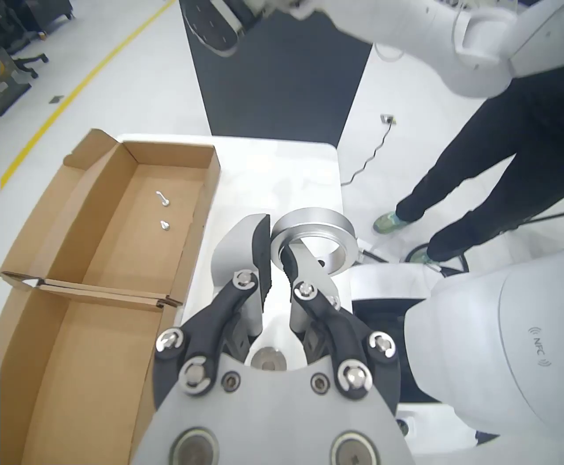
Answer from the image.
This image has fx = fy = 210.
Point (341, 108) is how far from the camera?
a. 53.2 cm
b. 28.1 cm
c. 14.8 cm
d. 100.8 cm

d

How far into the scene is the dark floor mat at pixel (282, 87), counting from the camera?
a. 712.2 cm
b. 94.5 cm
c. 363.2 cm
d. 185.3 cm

b

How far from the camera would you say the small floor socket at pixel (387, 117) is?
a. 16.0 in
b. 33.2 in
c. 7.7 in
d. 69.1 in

d

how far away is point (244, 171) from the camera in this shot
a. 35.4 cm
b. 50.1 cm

b

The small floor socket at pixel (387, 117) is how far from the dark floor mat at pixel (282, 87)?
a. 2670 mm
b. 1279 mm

b

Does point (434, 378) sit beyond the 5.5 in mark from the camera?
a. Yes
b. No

a

